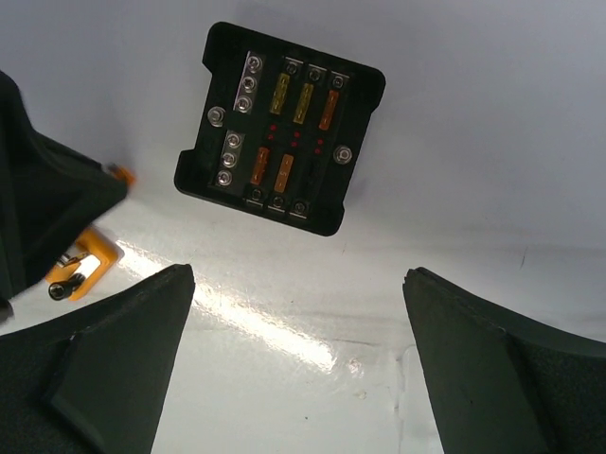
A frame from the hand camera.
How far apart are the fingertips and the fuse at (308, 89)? About 3.6 inches
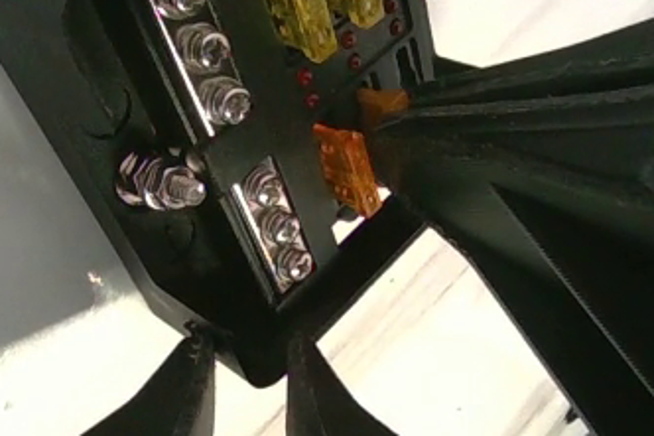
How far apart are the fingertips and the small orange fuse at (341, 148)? About 1.7 inches
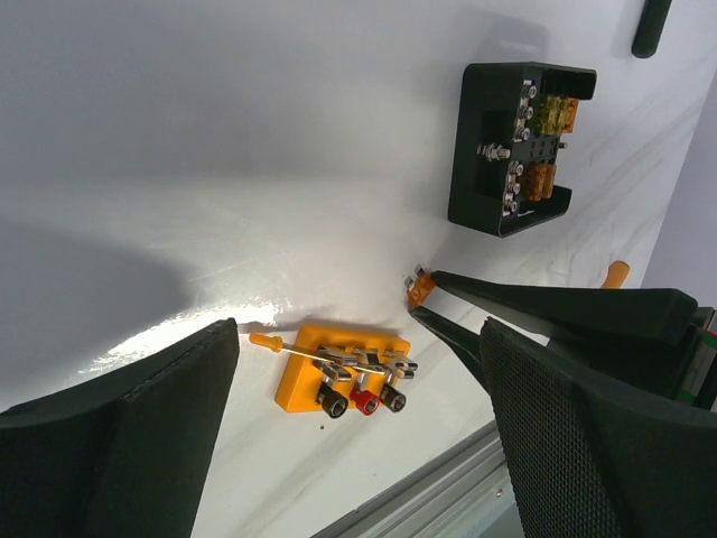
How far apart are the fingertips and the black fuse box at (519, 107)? About 5.7 inches
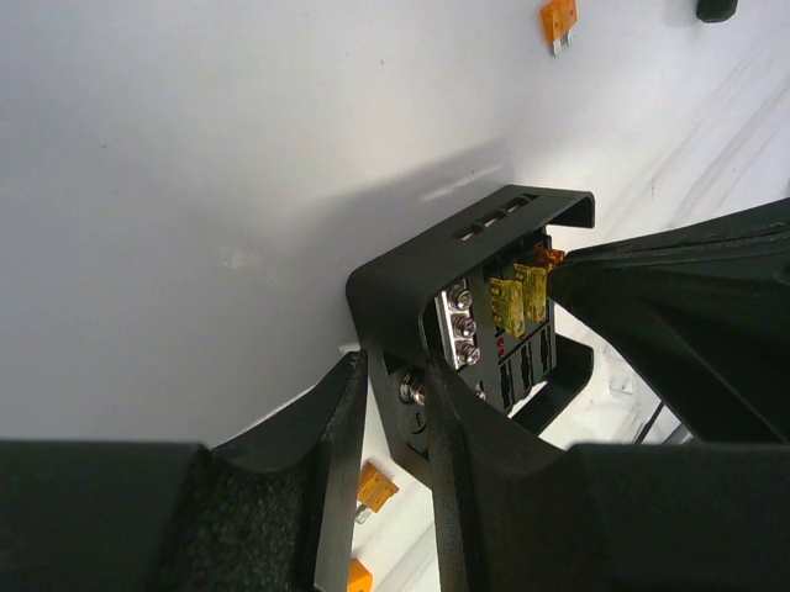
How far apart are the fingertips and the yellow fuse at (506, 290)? About 1.8 inches
